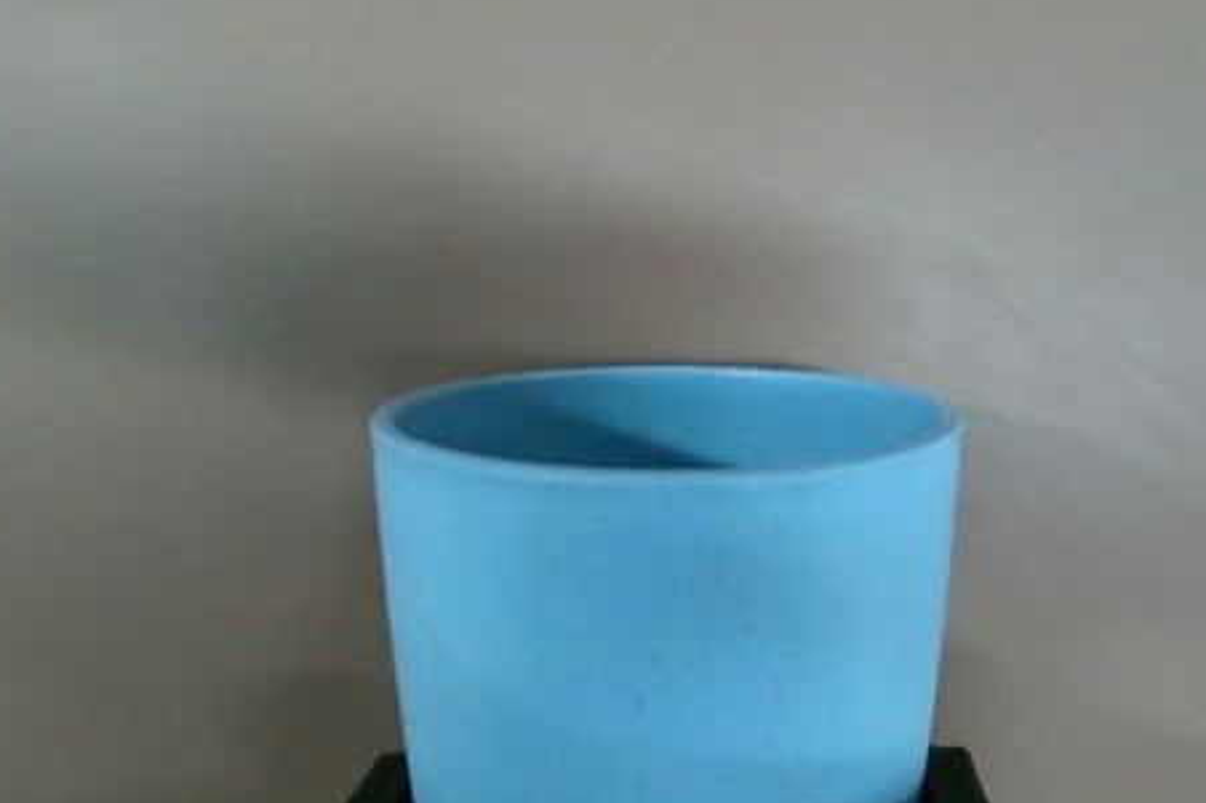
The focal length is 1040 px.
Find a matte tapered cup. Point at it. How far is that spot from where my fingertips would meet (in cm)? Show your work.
Where the fingertips would meet: at (675, 785), depth: about 16.4 cm
Matte tapered cup: at (668, 577), depth: about 10.4 cm
Forward = object depth - fingertip depth = 10.4 - 16.4 = -6.0 cm
Right of the fingertips: about 0.3 cm
Down from the fingertips: about -4.3 cm
Straight-line distance = sqrt(forward^2 + right^2 + down^2) = sqrt((-6.0)^2 + 0.3^2 + (-4.3)^2) = 7.4 cm
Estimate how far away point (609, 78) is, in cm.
16.3
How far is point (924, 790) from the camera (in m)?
0.14
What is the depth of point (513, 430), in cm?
16.2
